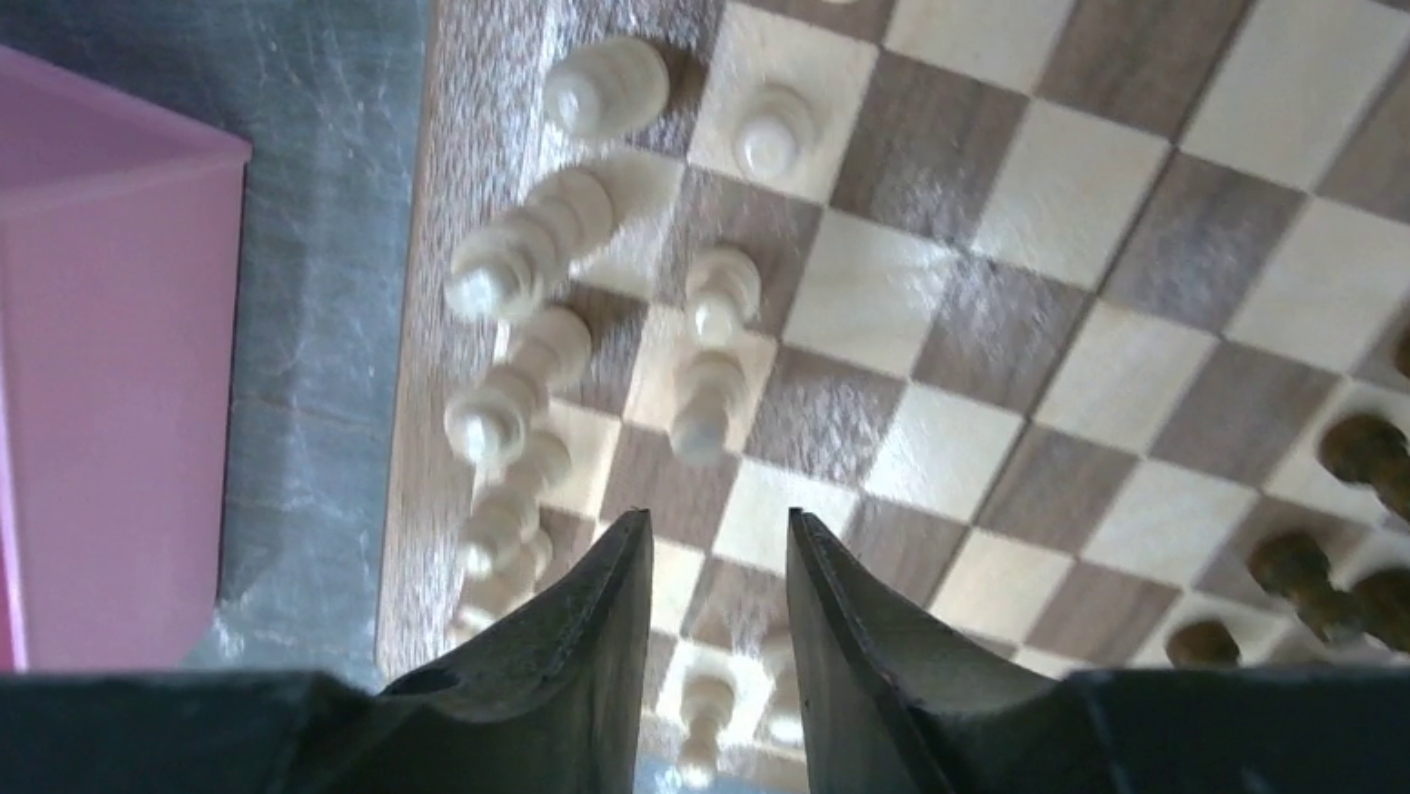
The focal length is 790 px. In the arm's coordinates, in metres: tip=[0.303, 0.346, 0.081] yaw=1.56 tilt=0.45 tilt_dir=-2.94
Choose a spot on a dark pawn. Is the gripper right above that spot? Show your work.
Dark pawn: pixel (1365, 458)
Spot straight below the gripper: (736, 437)
Gap right in the image: about 0.134 m
Gap up in the image: about 0.004 m
Image right, in the arm's axes = (cos(yaw), sin(yaw)) = (cos(1.56), sin(1.56)) = (0.011, 1.000)
Image up, in the arm's axes = (-sin(yaw), cos(yaw)) = (-1.000, 0.011)
Move = gap right * image right + gap up * image up = 0.134 * (0.011, 1.000) + 0.004 * (-1.000, 0.011) = (-0.003, 0.134) m
Target = tip + move = (0.303, 0.346) + (-0.003, 0.134) = (0.300, 0.480) m
Length of the move = sqrt((-0.003)^2 + 0.134^2) = 0.134 m
Lined up (within 0.02 m)? 0.134 >= 0.02, so no
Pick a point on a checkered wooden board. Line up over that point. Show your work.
Checkered wooden board: pixel (1114, 231)
Spot straight below the gripper: (736, 437)
Gap right in the image: about 0.075 m
Gap up in the image: about 0.050 m
Image right, in the arm's axes = (cos(yaw), sin(yaw)) = (cos(1.56), sin(1.56)) = (0.011, 1.000)
Image up, in the arm's axes = (-sin(yaw), cos(yaw)) = (-1.000, 0.011)
Move = gap right * image right + gap up * image up = 0.075 * (0.011, 1.000) + 0.050 * (-1.000, 0.011) = (-0.049, 0.076) m
Target = tip + move = (0.303, 0.346) + (-0.049, 0.076) = (0.254, 0.422) m
Length of the move = sqrt((-0.049)^2 + 0.076^2) = 0.090 m
Lined up before the move (within 0.02 m)? 0.090 >= 0.02, so no
